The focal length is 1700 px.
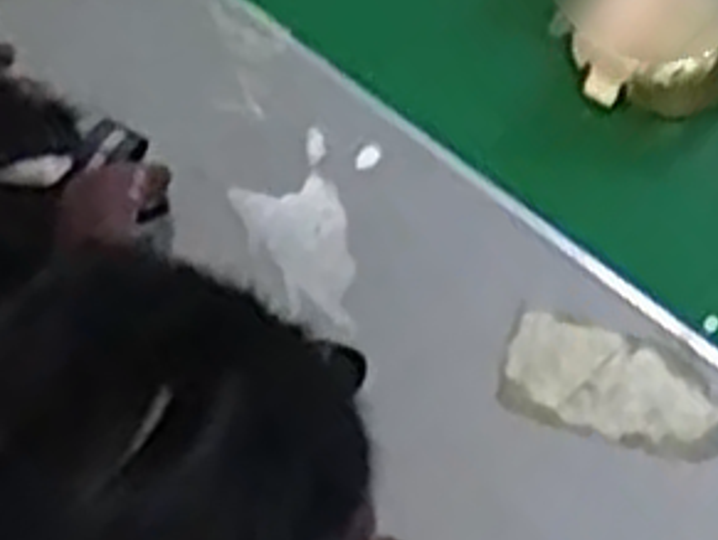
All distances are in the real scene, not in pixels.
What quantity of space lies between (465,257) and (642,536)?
74 millimetres

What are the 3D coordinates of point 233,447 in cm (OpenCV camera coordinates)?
(-2.1, 3.0, 28.9)

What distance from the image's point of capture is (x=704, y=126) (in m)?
0.434

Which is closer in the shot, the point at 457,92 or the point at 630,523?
the point at 630,523

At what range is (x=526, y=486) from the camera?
13.85 inches

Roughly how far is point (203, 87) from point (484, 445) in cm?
11.6

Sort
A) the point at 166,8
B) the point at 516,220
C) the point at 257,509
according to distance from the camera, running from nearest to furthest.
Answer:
the point at 257,509 → the point at 516,220 → the point at 166,8

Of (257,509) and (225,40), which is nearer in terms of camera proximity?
(257,509)

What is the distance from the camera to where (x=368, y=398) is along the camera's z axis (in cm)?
36.0

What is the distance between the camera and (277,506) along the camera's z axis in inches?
11.18

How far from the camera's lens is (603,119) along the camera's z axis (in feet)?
1.427

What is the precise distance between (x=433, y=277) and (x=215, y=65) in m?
0.081

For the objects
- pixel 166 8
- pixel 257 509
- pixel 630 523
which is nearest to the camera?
pixel 257 509

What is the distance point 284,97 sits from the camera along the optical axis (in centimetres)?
40.9

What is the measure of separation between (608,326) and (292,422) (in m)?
0.104

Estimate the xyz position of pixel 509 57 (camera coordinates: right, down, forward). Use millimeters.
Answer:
(39, -55, 443)

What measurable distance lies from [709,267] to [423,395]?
0.090 meters

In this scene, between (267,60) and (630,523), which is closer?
(630,523)

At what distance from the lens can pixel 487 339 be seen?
370 millimetres

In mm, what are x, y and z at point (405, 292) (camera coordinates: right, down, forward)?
(10, 5, 378)

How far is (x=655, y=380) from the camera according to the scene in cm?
36.5

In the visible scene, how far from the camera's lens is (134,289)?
0.988ft

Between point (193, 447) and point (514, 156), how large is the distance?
0.554 ft
